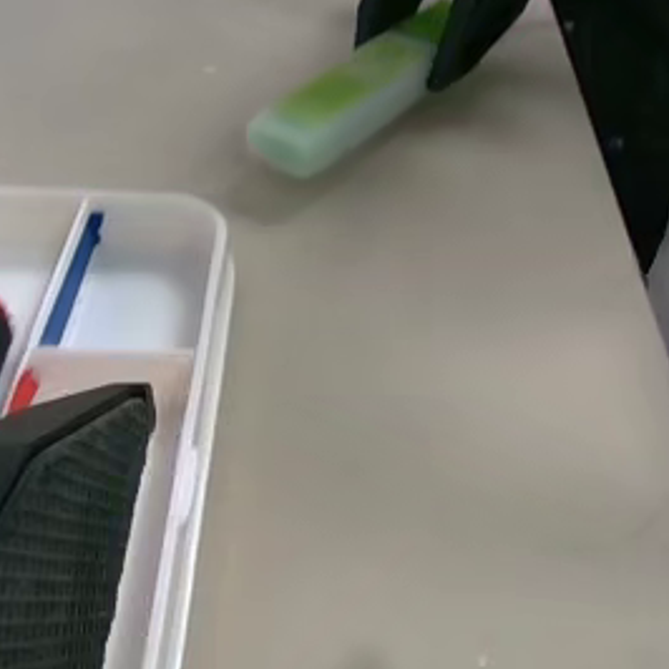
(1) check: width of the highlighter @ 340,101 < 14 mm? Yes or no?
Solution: no
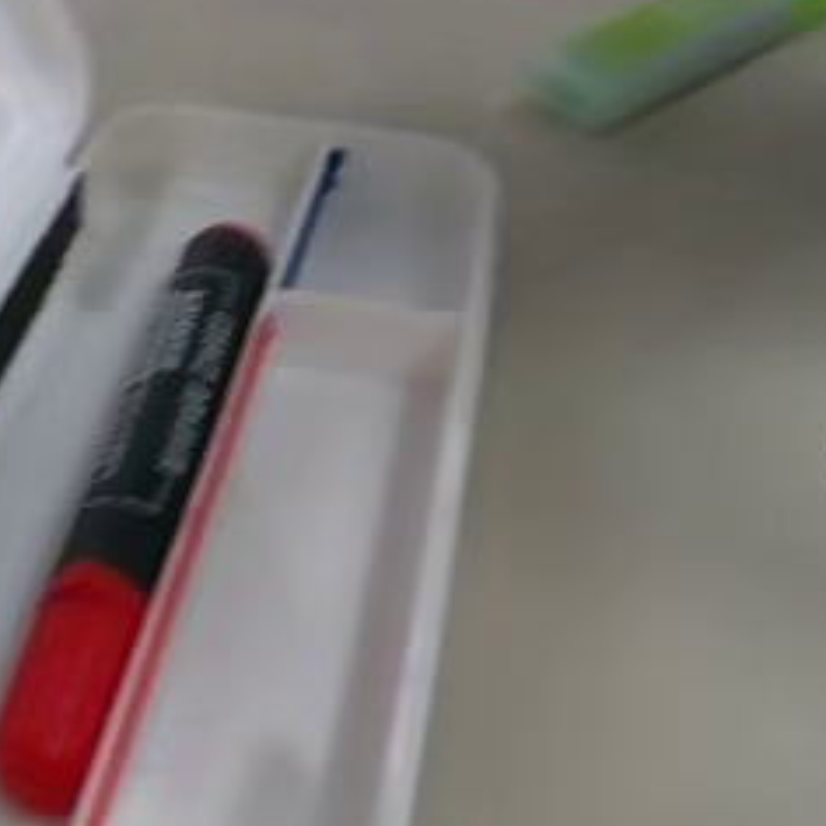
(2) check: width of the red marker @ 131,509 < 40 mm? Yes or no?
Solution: yes
